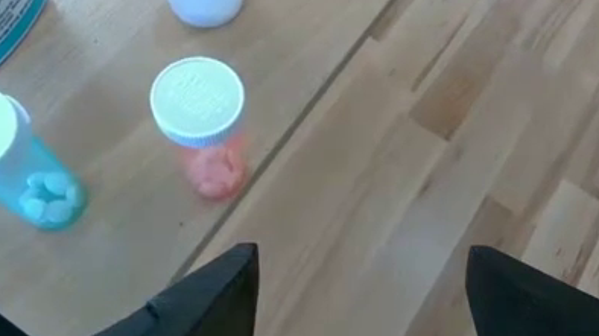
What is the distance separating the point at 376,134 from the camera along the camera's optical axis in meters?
0.376

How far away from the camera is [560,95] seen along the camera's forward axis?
39.9 centimetres

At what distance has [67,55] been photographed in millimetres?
215

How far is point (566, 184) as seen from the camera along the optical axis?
1.211 ft

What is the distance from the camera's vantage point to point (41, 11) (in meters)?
0.221

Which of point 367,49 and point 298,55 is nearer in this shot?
point 298,55

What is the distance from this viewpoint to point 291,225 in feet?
1.137

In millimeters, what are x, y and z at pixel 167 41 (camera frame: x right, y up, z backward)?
(-57, 55, -221)

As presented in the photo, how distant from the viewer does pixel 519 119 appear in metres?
0.388

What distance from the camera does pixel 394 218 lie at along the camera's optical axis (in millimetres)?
352

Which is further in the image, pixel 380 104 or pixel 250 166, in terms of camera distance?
pixel 380 104

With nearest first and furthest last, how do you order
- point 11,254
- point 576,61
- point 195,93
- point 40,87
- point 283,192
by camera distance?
point 195,93, point 11,254, point 40,87, point 283,192, point 576,61

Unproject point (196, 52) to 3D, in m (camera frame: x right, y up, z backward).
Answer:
(-0.044, 0.050, -0.220)

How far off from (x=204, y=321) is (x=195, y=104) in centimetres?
8.3

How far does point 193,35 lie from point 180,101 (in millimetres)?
91

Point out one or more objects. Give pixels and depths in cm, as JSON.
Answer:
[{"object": "pink bottle", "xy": [199, 122], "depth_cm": 14.0}]

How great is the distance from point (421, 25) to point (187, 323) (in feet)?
1.294

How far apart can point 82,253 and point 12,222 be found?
2.9cm
